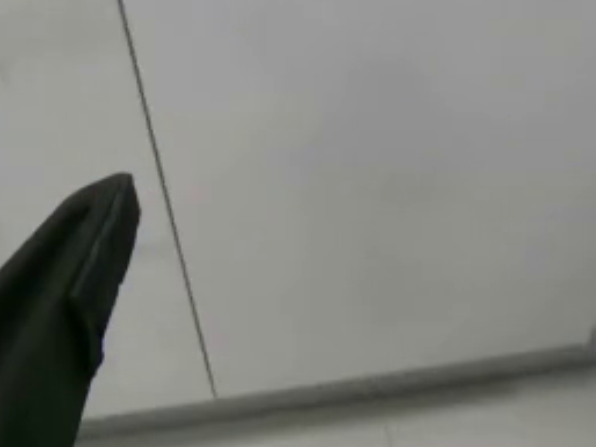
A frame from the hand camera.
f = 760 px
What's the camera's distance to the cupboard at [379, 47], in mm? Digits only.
527
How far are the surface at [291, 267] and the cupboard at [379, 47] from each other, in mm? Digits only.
208
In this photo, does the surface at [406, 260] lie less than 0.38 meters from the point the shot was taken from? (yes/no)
no
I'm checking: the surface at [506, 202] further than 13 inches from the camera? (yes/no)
yes
